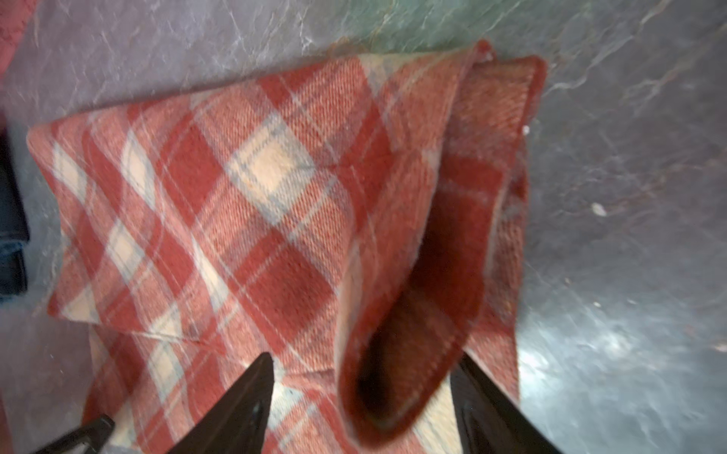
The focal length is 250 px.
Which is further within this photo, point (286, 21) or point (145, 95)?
point (145, 95)

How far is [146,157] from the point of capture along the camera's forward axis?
0.610 feet

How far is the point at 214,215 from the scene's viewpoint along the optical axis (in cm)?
16.6

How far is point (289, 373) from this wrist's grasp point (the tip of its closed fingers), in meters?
0.09

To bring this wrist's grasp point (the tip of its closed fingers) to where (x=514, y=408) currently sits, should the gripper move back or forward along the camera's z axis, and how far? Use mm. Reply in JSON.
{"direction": "back", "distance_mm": 30}

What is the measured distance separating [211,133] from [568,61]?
0.19 metres

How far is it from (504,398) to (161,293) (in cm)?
24.7

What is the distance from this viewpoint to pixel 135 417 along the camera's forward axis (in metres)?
0.24

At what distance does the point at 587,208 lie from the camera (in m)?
0.12

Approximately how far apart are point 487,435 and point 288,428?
0.539 ft

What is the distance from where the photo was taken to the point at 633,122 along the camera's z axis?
0.11 meters

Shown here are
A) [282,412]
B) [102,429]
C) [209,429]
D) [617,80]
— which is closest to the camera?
[209,429]

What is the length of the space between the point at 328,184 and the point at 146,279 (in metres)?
0.20

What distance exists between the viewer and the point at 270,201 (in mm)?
151

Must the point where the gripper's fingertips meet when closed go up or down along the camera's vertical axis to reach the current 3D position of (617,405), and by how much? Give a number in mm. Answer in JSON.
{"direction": "down", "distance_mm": 27}

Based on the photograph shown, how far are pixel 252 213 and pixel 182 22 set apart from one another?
0.18 metres

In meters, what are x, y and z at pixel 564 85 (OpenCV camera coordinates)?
(0.094, -0.058, 0.116)

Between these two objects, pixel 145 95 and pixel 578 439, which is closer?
pixel 578 439

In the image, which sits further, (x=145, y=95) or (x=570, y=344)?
(x=145, y=95)

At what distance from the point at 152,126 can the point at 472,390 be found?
0.24m

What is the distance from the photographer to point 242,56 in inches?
7.37

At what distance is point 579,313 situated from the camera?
118 mm

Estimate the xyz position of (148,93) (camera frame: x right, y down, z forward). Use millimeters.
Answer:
(-190, -108, 232)

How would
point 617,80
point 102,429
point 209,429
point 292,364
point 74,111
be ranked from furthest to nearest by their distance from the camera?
1. point 74,111
2. point 102,429
3. point 292,364
4. point 617,80
5. point 209,429

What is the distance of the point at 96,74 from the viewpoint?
0.26m

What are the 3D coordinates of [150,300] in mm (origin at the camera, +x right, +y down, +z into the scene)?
(-179, 64, 219)

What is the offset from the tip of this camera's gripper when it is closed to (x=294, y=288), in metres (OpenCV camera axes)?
(-0.036, -0.014, 0.054)
